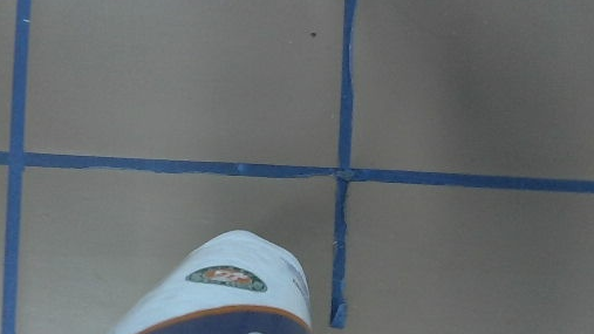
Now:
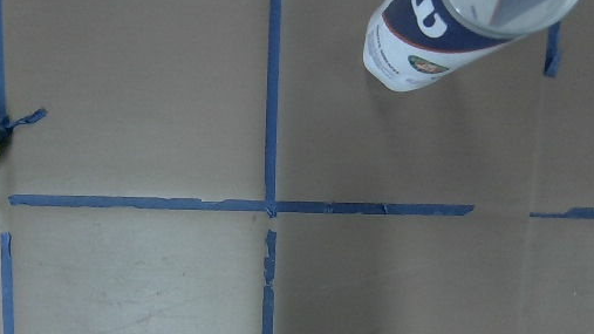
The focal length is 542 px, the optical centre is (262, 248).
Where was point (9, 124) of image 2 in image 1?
out of view
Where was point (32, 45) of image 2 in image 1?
out of view
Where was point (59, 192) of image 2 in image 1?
out of view
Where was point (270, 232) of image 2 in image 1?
out of view
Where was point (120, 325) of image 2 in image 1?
out of view
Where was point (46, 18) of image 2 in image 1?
out of view
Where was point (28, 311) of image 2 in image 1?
out of view
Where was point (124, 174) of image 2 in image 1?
out of view
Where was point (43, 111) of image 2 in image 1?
out of view
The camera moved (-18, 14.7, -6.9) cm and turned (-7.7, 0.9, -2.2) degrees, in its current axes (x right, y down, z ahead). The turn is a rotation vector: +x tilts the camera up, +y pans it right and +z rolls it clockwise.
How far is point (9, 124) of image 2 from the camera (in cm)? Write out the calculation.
In image 1: out of view, so can't triangulate
Depth by eye ≈ 48.0 cm
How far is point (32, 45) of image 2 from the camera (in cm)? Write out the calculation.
In image 1: out of view, so can't triangulate
Depth by eye ≈ 47.2 cm
